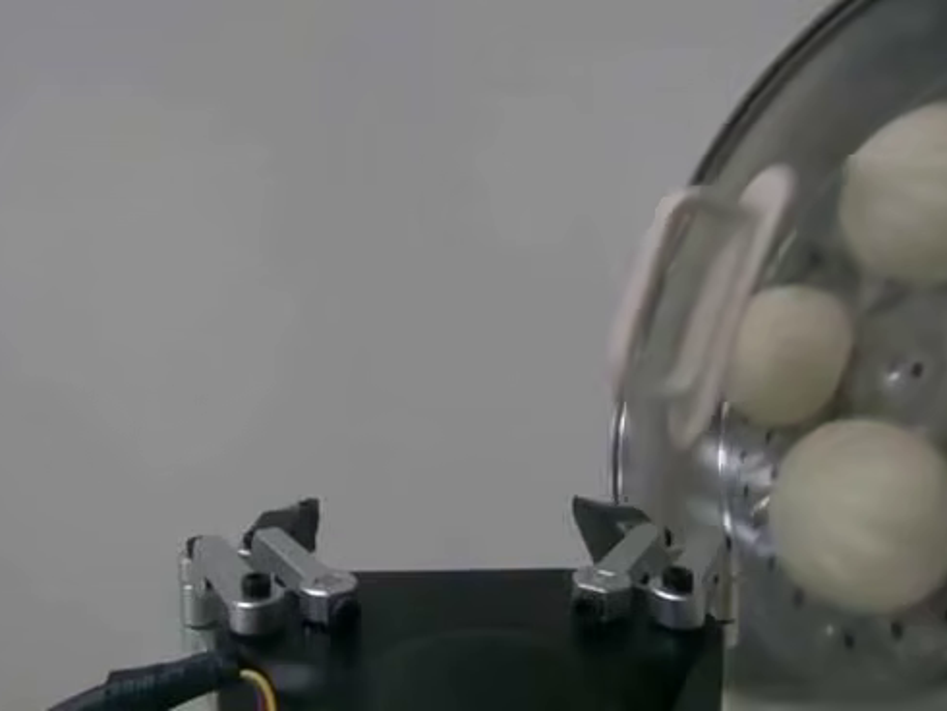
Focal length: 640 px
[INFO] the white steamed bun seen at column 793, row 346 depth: 320 mm.
